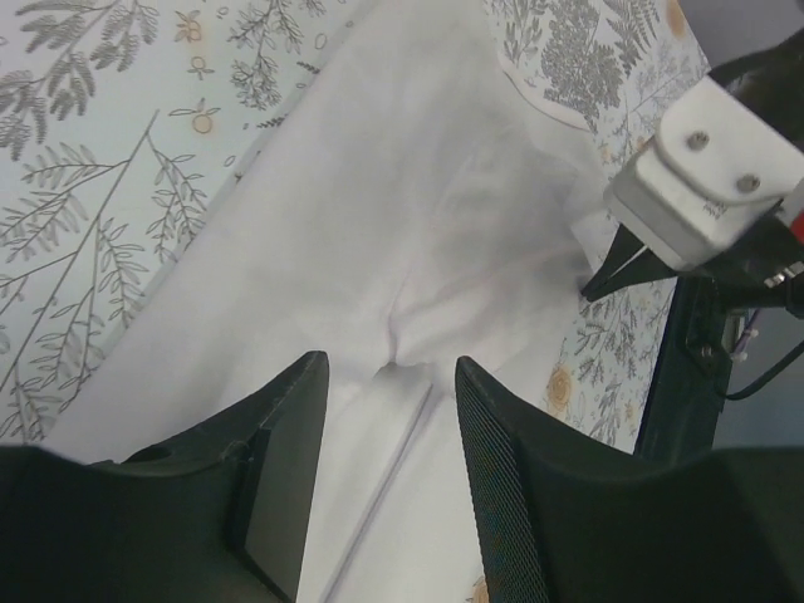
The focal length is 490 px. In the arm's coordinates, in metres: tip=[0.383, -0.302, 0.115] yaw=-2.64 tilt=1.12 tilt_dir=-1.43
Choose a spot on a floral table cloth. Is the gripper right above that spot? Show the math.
Floral table cloth: pixel (141, 106)
Spot straight below the gripper: (264, 364)
Gap right in the picture ≈ -0.060 m
Gap up in the picture ≈ 0.106 m
Picture right, in the arm's axes = (cos(yaw), sin(yaw)) = (cos(-2.64), sin(-2.64)) = (-0.877, -0.481)
Picture up, in the arm's axes = (-sin(yaw), cos(yaw)) = (0.481, -0.877)
Move = gap right × picture right + gap up × picture up = -0.060 × (-0.877, -0.481) + 0.106 × (0.481, -0.877) = (0.104, -0.064) m
Target = tip + move = (0.383, -0.302) + (0.104, -0.064) = (0.487, -0.366) m
Distance to move = √(0.104² + (-0.064)²) = 0.122 m
Lined up (within 0.02 m)? 0.122 ≥ 0.02, so no
